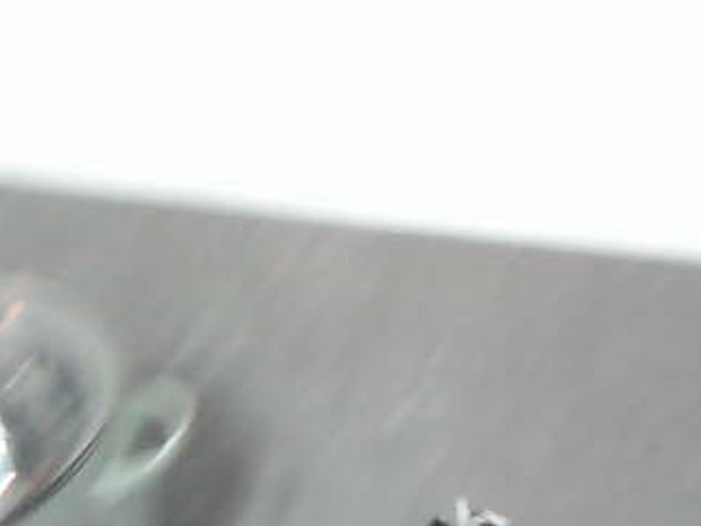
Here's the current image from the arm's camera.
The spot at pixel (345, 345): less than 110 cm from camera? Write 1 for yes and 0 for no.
1
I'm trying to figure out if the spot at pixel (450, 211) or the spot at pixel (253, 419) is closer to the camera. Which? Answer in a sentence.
That would be the spot at pixel (253, 419).
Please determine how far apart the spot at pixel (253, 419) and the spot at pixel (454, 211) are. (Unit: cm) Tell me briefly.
32 cm or so.
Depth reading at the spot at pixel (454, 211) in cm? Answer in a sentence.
The camera is 94 cm from the spot at pixel (454, 211).
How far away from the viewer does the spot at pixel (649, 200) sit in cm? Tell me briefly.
88 cm, roughly.
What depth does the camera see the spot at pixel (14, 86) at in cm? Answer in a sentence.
Its depth is about 99 cm.
